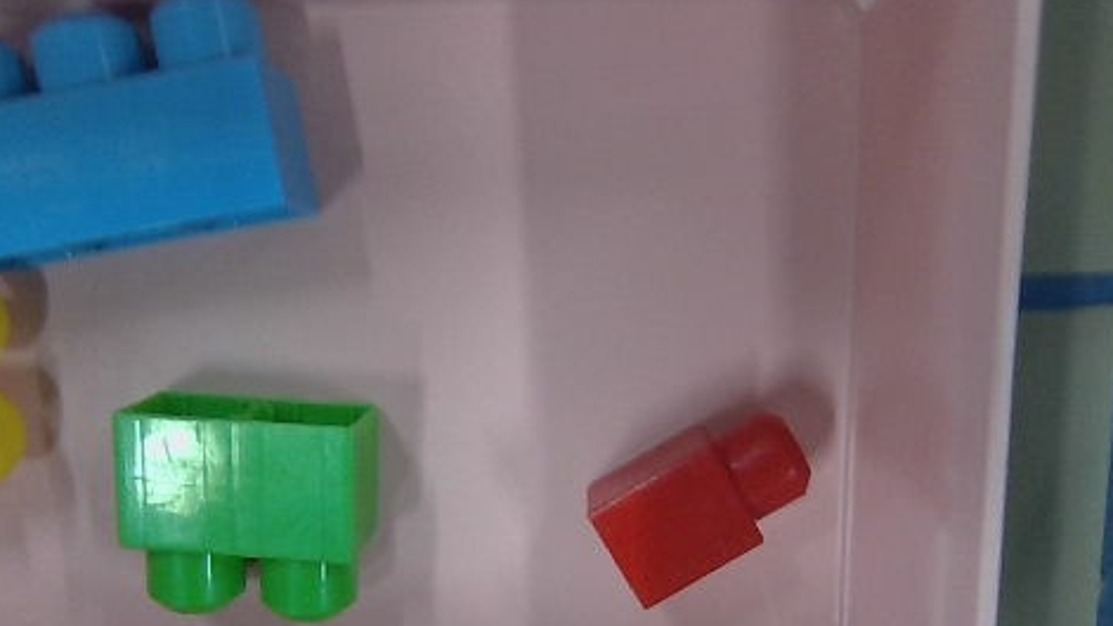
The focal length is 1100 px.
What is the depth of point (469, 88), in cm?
29.8
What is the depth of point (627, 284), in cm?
30.7
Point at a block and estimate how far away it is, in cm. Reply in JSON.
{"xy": [93, 152], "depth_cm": 27.4}
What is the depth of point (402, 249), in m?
0.307
